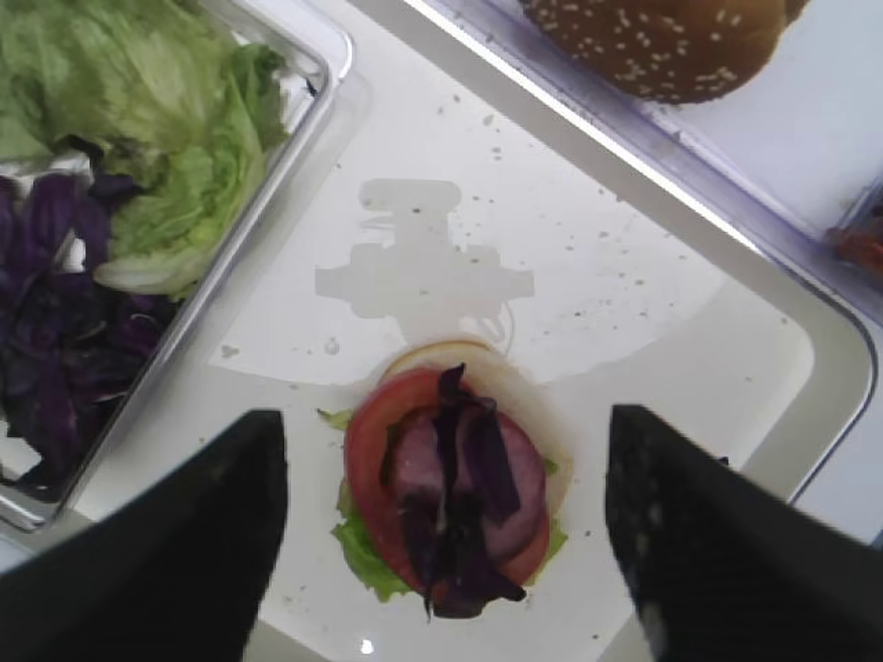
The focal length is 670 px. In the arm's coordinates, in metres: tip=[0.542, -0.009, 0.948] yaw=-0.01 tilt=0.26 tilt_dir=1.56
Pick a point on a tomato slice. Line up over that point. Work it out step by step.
Tomato slice: pixel (411, 389)
Spot straight below the gripper: (442, 323)
Error right in the picture ≈ -0.012 m
Error up in the picture ≈ -0.020 m
Picture right, in the arm's axes = (cos(yaw), sin(yaw)) = (cos(-0.01), sin(-0.01)) = (1.000, -0.010)
Picture up, in the arm's axes = (-sin(yaw), cos(yaw)) = (0.010, 1.000)
Move = error right × picture right + error up × picture up = -0.012 × (1.000, -0.010) + (-0.020) × (0.010, 1.000) = (-0.012, -0.020) m
Target = tip + move = (0.542, -0.009) + (-0.012, -0.020) = (0.530, -0.029) m
Distance to move = √((-0.012)² + (-0.020)²) = 0.023 m
Lined up already (within 0.02 m)? 0.023 ≥ 0.02, so no
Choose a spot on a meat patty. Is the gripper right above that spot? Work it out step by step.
Meat patty: pixel (418, 472)
Spot straight below the gripper: (442, 323)
Error right in the picture ≈ -0.009 m
Error up in the picture ≈ -0.047 m
Picture right, in the arm's axes = (cos(yaw), sin(yaw)) = (cos(-0.01), sin(-0.01)) = (1.000, -0.010)
Picture up, in the arm's axes = (-sin(yaw), cos(yaw)) = (0.010, 1.000)
Move = error right × picture right + error up × picture up = -0.009 × (1.000, -0.010) + (-0.047) × (0.010, 1.000) = (-0.009, -0.047) m
Target = tip + move = (0.542, -0.009) + (-0.009, -0.047) = (0.533, -0.056) m
Distance to move = √((-0.009)² + (-0.047)²) = 0.048 m
Lined up (within 0.02 m)? 0.048 ≥ 0.02, so no
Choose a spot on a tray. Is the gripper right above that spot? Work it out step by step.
Tray: pixel (318, 48)
Spot straight below the gripper: (442, 323)
Error right in the picture ≈ -0.038 m
Error up in the picture ≈ 0.095 m
Picture right, in the arm's axes = (cos(yaw), sin(yaw)) = (cos(-0.01), sin(-0.01)) = (1.000, -0.010)
Picture up, in the arm's axes = (-sin(yaw), cos(yaw)) = (0.010, 1.000)
Move = error right × picture right + error up × picture up = -0.038 × (1.000, -0.010) + 0.095 × (0.010, 1.000) = (-0.037, 0.095) m
Target = tip + move = (0.542, -0.009) + (-0.037, 0.095) = (0.505, 0.086) m
Distance to move = √((-0.037)² + 0.095²) = 0.102 m
Lined up (within 0.02 m)? 0.102 ≥ 0.02, so no
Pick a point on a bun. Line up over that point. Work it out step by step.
Bun: pixel (669, 51)
Spot straight below the gripper: (442, 323)
Error right in the picture ≈ 0.065 m
Error up in the picture ≈ 0.089 m
Picture right, in the arm's axes = (cos(yaw), sin(yaw)) = (cos(-0.01), sin(-0.01)) = (1.000, -0.010)
Picture up, in the arm's axes = (-sin(yaw), cos(yaw)) = (0.010, 1.000)
Move = error right × picture right + error up × picture up = 0.065 × (1.000, -0.010) + 0.089 × (0.010, 1.000) = (0.066, 0.088) m
Target = tip + move = (0.542, -0.009) + (0.066, 0.088) = (0.608, 0.079) m
Distance to move = √(0.066² + 0.088²) = 0.110 m
Lined up already (within 0.02 m)? 0.110 ≥ 0.02, so no
